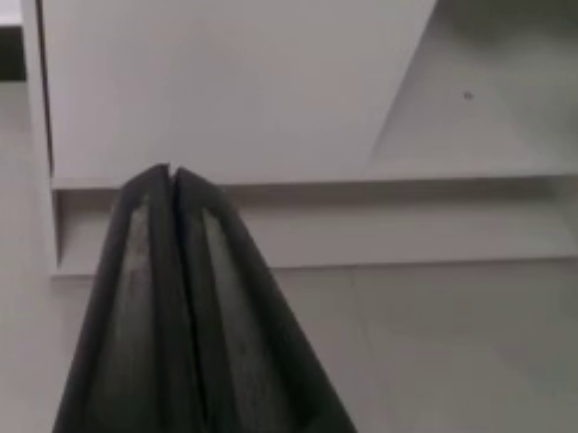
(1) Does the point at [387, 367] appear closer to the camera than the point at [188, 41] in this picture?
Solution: No.
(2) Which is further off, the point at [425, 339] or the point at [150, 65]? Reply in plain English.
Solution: The point at [425, 339] is farther.
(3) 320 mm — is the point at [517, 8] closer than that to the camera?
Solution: No.
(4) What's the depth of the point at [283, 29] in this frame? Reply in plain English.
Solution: Roughly 449 mm.
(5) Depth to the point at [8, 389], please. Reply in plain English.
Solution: It's roughly 548 mm from the lens.
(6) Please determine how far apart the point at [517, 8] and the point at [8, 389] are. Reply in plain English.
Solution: Roughly 508 mm.
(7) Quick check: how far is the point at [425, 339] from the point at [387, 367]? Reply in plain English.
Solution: Straight line: 43 mm.
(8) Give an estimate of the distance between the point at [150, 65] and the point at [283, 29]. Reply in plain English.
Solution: It comes to 77 mm.
